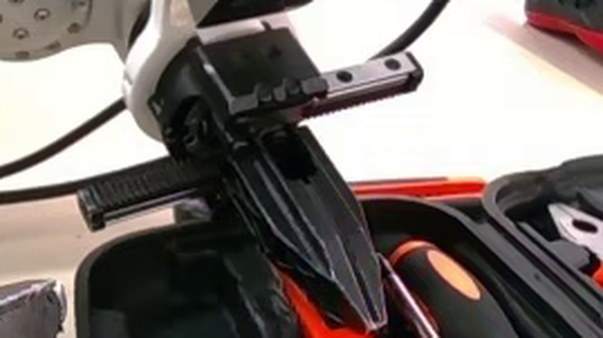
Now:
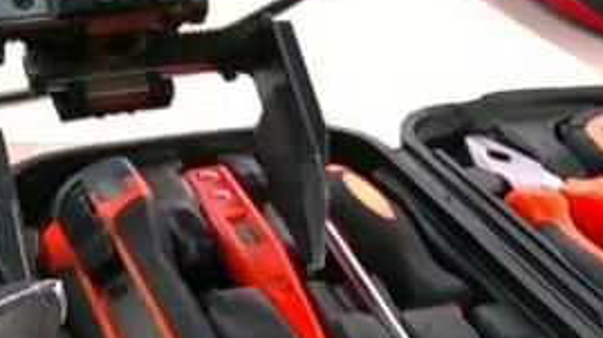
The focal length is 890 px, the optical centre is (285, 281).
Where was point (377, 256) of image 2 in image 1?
out of view
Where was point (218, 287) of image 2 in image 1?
out of view
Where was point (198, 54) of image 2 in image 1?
moved
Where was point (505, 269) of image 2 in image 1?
out of view
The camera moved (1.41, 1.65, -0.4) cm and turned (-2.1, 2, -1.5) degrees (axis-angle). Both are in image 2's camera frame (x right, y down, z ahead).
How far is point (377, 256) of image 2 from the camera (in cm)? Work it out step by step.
Match in image 1: out of view, so can't triangulate
Estimated depth ~ 26.9 cm
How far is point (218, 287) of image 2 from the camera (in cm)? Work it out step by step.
Match in image 1: out of view, so can't triangulate
Estimated depth ~ 27.6 cm
